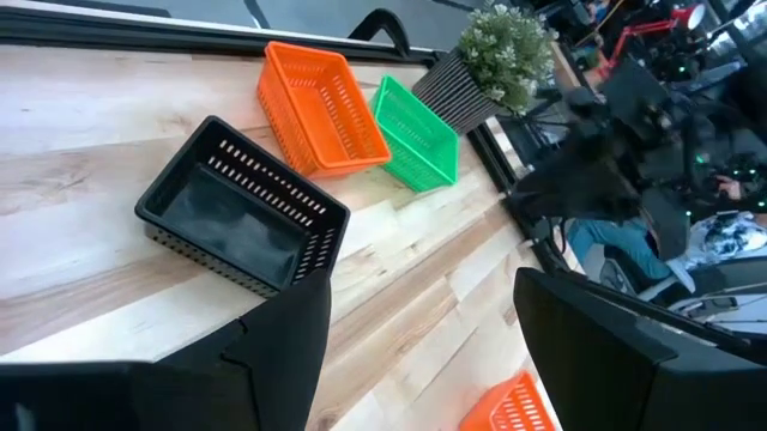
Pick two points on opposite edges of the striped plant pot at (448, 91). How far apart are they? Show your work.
Actual size ≈ 12.8 cm
Opposite edges: (433, 68), (477, 126)
Apparent size = √((477 − 433)² + (126 − 68)²) = 73 px
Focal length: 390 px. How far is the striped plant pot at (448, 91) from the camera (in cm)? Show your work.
Distance = focal length × actual size / apparent size = 390 × 12.8 / 73 = 68.4 cm
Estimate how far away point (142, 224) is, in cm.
31.6
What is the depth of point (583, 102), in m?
0.37
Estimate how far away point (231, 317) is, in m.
0.34
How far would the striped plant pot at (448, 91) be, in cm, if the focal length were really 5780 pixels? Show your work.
Distance = focal length × actual size / apparent size = 5780 × 12.8 / 73 = 1013.5 cm
